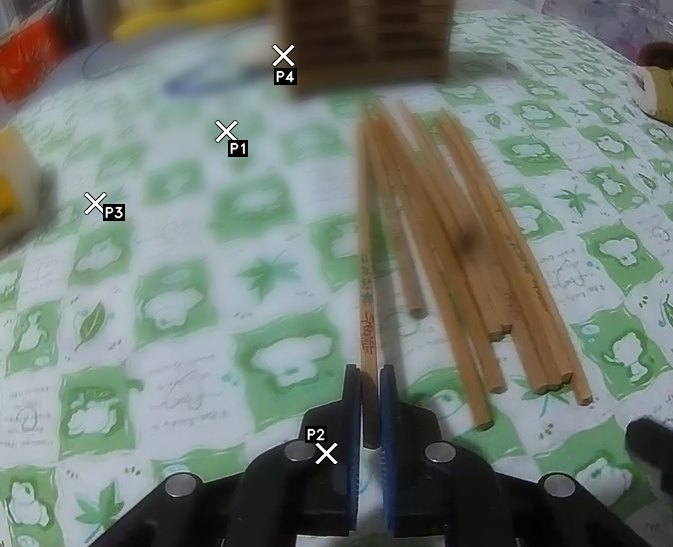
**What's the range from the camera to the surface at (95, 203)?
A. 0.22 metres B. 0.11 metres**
A.

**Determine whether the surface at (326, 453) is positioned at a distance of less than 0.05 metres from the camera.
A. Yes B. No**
B.

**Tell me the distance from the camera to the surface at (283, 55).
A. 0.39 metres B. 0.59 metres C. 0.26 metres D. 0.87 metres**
C.

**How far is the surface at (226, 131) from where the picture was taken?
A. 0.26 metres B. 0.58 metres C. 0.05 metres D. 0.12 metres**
A.

